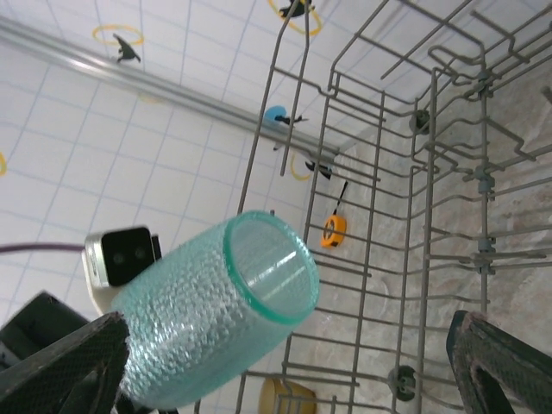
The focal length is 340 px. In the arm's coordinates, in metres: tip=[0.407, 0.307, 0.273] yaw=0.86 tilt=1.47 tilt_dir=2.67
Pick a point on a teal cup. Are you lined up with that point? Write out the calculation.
Teal cup: at (216, 319)
Spot straight below the gripper: right of the picture
Offset right in the picture ≈ -0.039 m
Offset up in the picture ≈ 0.022 m
Picture right, in the arm's axes = (cos(yaw), sin(yaw)) = (cos(0.86), sin(0.86)) = (0.652, 0.758)
Picture up, in the arm's axes = (-sin(yaw), cos(yaw)) = (-0.758, 0.652)
Move = offset right × picture right + offset up × picture up = -0.039 × (0.652, 0.758) + 0.022 × (-0.758, 0.652) = (-0.042, -0.015) m
Target = tip + move = (0.407, 0.307) + (-0.042, -0.015) = (0.365, 0.292) m
Distance to move = √((-0.042)² + (-0.015)²) = 0.045 m
Lined up (within 0.02 m)? 0.045 ≥ 0.02, so no
